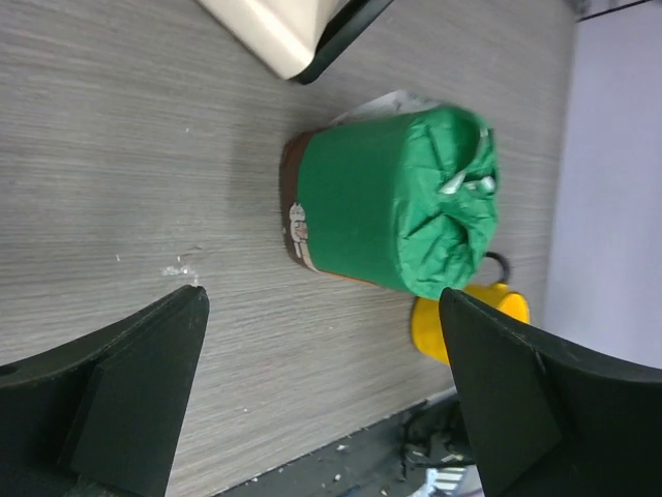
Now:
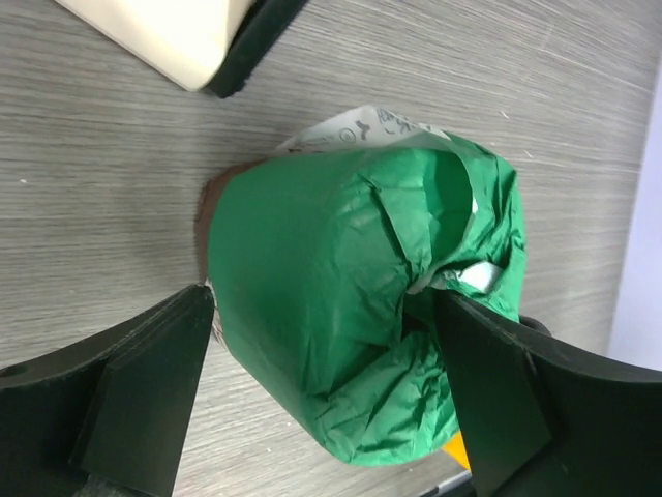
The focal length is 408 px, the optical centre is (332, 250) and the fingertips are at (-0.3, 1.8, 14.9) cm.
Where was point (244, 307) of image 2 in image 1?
[340, 205]
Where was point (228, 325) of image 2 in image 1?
[318, 228]
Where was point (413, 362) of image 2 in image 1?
[444, 232]
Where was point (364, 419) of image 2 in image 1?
[420, 261]
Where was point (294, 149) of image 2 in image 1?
[341, 122]
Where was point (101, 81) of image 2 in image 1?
[232, 69]
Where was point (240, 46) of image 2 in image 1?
[323, 51]
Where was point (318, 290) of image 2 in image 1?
[401, 178]
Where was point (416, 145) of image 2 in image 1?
[440, 109]
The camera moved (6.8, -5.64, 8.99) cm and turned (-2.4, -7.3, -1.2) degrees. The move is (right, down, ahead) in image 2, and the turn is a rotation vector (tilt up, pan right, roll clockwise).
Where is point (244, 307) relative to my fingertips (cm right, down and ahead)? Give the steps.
Same point in image 1: (340, 205)
Lens distortion: small
Corrected for the turn = (340, 205) rotated by (2.4, 7.3, 1.2) degrees = (394, 188)
Parallax in x = 394 - 244 = 150 px
Pixels from centre = 394 - 332 = 62 px
Depth = (focal length × move right - pixels from centre × move ahead) / parallax = (408 × 6.8 - 62 × 8.99) / 150 = (2774.4 - 557.38) / 150 = 2217.02 / 150 = 14.8 cm
Right of the camera = (x - centre x) × depth / focal length = (244 - 332) × 14.8 / 408 = -3.2 cm
Down from the camera = (y - centre y) × depth / focal length = (307 - 250) × 14.8 / 408 = 2.1 cm
From the fingertips = (right, down, depth) - fingertips = (-3.2, 2.1, 14.8) - (-0.3, 1.8, 14.9) = (-2.9, 0.3, -0.1) cm
Would closing now pinch that exact spot? maybe
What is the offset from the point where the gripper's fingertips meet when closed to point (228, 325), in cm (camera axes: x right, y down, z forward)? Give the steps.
Same point in image 1: (318, 228)
Lens distortion: small
Corrected for the turn = (318, 228) rotated by (2.4, 7.3, 1.2) degrees = (371, 211)
Parallax in x = 371 - 228 = 143 px
Pixels from centre = 371 - 332 = 39 px
Depth = (focal length × move right - pixels from centre × move ahead) / parallax = (408 × 6.8 - 39 × 8.99) / 143 = (2774.4 - 350.61) / 143 = 2423.79 / 143 = 16.9 cm
Right of the camera = (x - centre x) × depth / focal length = (228 - 332) × 16.9 / 408 = -4.3 cm
Down from the camera = (y - centre y) × depth / focal length = (325 - 250) × 16.9 / 408 = 3.1 cm
From the fingertips = (right, down, depth) - fingertips = (-4.3, 3.1, 16.9) - (-0.3, 1.8, 14.9) = (-4.0, 1.3, 2.0) cm
Would closing now pinch that exact spot? no
